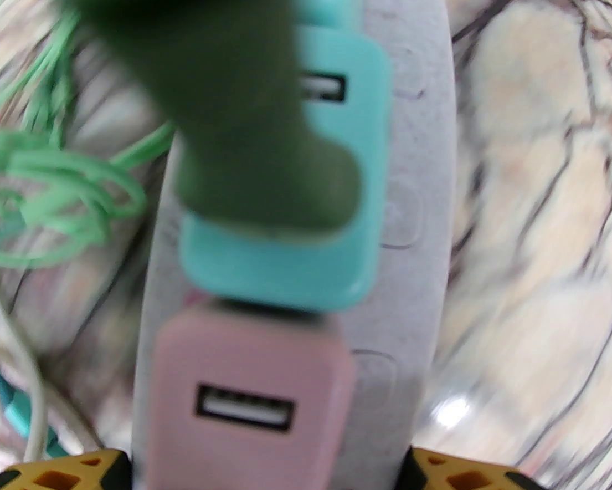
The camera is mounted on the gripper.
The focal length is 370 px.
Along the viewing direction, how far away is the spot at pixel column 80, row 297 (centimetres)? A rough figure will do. 11 centimetres.
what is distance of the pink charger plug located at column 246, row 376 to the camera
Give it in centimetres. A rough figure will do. 6 centimetres.
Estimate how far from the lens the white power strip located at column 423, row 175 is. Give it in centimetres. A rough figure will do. 8 centimetres.
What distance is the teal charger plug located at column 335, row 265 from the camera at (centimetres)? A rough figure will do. 6 centimetres.
